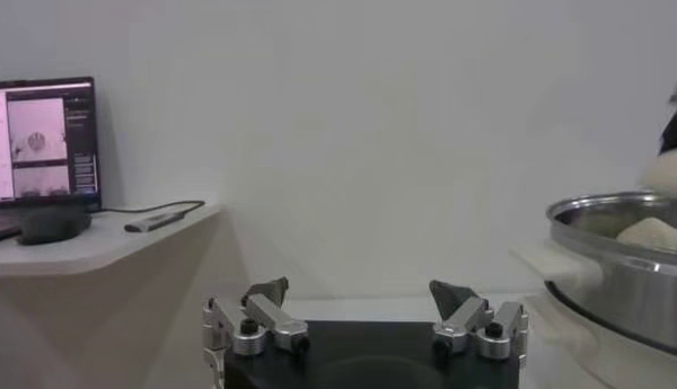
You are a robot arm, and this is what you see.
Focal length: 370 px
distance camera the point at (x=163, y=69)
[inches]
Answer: Looks like 28 in.
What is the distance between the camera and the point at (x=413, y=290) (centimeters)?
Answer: Roughly 71 cm.
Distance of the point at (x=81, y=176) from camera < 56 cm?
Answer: no
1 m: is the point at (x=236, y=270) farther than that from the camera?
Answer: no
